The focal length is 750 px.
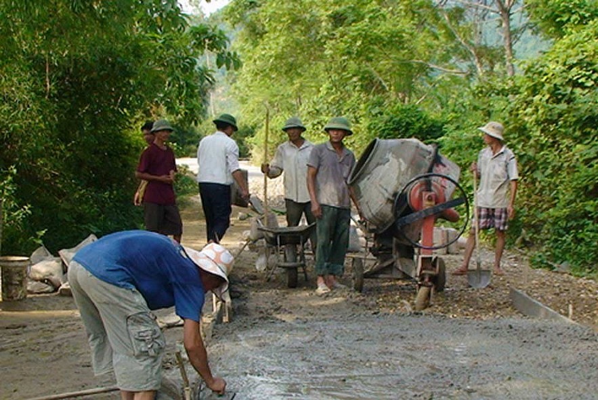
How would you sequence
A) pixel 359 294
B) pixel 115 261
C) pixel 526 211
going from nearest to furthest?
1. pixel 115 261
2. pixel 359 294
3. pixel 526 211

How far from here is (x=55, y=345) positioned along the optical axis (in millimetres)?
6242

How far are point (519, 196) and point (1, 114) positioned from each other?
762 centimetres

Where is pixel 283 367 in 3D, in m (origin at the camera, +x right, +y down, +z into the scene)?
(-0.10, 1.13, 5.04)

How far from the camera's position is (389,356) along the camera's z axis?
5.24 meters

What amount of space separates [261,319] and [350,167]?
7.71 ft

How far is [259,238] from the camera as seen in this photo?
10266 millimetres

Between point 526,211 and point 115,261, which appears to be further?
point 526,211

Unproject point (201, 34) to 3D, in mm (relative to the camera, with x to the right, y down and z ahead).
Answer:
(-1178, -1992, 9047)

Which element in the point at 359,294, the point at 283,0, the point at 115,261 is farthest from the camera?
the point at 283,0

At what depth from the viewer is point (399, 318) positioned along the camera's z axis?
265 inches

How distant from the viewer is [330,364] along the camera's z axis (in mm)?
5086

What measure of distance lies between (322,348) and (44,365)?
2.11 meters

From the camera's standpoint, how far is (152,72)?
10289mm

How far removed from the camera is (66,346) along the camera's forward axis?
6.21 metres

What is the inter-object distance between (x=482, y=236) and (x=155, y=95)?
18.7ft

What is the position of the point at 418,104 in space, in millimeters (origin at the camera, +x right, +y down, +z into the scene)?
(3628, -2916, 22797)

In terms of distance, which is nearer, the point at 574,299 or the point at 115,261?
the point at 115,261

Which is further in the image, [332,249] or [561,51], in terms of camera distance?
[561,51]

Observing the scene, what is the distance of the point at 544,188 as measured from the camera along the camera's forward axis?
441 inches

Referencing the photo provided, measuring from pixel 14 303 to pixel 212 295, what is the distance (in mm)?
2057

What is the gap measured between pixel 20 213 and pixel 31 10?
3240 millimetres

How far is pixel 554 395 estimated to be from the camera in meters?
4.35
